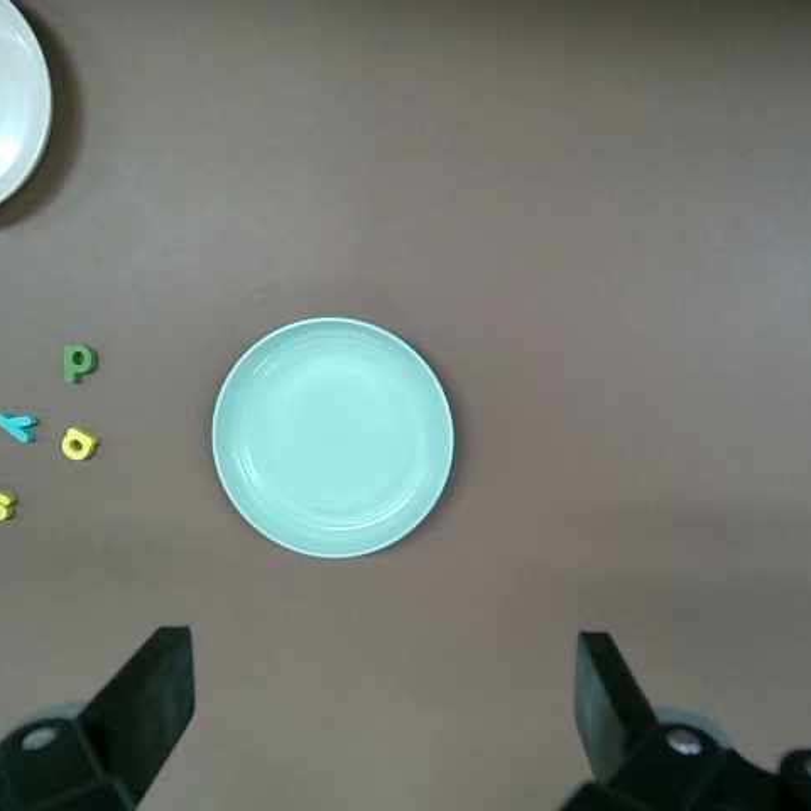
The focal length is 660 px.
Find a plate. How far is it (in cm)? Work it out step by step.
Location: (333, 438)
Edge pixels: (213, 437), (453, 437)
Apparent span = 453 - 213 = 240 px
Real span ~ 19.8 cm
Distance from the camera = focal length * real span / apparent span = 660 * 19.8 / 240 = 54.5 cm
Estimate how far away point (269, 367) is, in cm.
54.4
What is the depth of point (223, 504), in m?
0.57
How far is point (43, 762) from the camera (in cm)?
10.0
